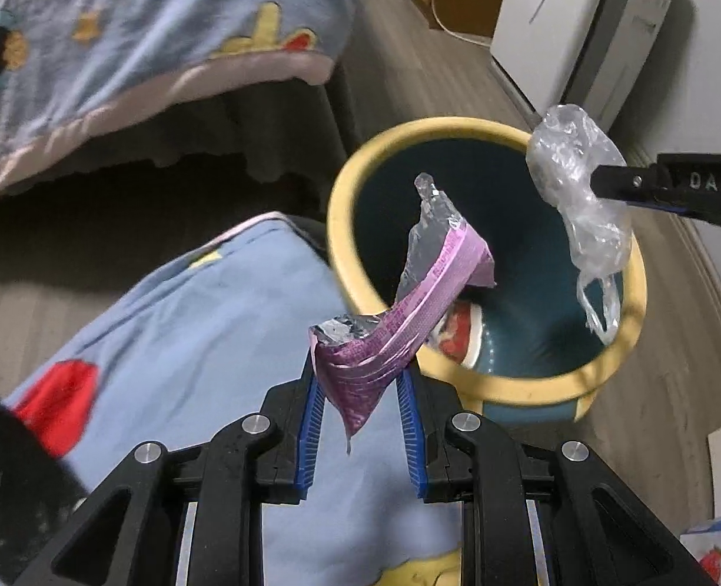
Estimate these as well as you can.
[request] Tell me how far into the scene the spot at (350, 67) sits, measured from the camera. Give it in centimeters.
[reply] About 82.5 centimeters
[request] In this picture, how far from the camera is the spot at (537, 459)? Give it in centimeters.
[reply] About 6.9 centimeters
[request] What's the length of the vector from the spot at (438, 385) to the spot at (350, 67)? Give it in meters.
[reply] About 0.957 meters
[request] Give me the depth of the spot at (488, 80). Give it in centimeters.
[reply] About 85.5 centimeters
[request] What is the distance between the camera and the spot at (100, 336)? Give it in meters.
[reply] About 0.203 meters
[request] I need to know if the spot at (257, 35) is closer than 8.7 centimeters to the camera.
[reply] Nope
